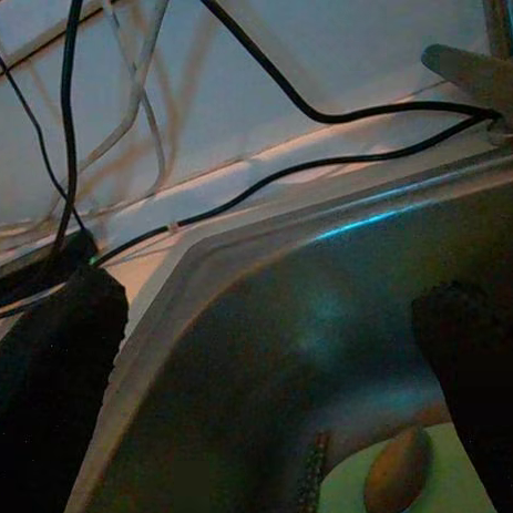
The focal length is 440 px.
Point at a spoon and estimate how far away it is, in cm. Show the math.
Position in the image: (389, 478)
Endpoints: (370, 466), (422, 491)
Apparent size = √((422 − 370)² + (491 − 466)²) = 58 px
Physical size ≈ 3.7 cm
Distance from the camera = focal length × physical size / apparent size = 440 × 3.7 / 58 = 28.1 cm
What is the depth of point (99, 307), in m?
0.085
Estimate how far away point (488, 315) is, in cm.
7.7
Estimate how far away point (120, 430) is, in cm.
22.8
